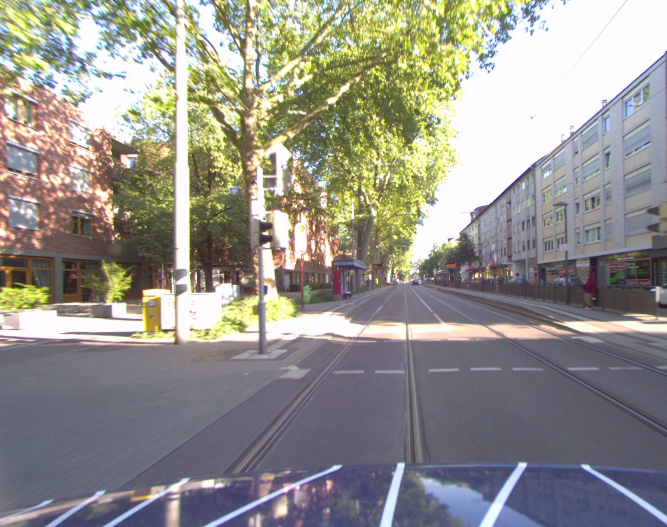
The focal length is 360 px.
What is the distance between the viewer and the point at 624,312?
10139 millimetres

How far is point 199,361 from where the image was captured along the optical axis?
8.27 metres

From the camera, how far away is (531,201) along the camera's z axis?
138 feet

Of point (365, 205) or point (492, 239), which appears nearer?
point (365, 205)

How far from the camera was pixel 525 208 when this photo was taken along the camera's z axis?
44254mm

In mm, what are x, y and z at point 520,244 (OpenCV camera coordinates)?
(26735, -2793, 46995)

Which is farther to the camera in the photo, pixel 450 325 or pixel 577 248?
pixel 577 248

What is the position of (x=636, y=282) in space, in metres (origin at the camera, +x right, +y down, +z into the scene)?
(21.33, 1.30, 21.62)

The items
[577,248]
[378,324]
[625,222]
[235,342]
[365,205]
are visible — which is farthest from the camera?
[365,205]

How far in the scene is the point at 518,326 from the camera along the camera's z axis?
11228 mm

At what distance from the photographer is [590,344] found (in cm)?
750

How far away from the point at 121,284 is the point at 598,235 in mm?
32722

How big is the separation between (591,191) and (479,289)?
42.5 ft

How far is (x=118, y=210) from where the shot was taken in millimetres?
31511

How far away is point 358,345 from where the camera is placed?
928 centimetres

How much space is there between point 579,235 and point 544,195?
33.2ft

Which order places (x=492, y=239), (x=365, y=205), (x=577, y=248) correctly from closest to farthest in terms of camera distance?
(x=577, y=248)
(x=365, y=205)
(x=492, y=239)

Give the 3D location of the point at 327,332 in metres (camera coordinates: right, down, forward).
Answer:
(-0.03, 2.09, 10.97)

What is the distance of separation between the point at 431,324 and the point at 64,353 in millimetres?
10361

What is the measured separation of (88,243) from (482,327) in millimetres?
27800

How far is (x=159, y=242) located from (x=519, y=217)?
142 feet

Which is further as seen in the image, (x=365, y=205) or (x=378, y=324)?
(x=365, y=205)

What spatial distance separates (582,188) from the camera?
28.9 m
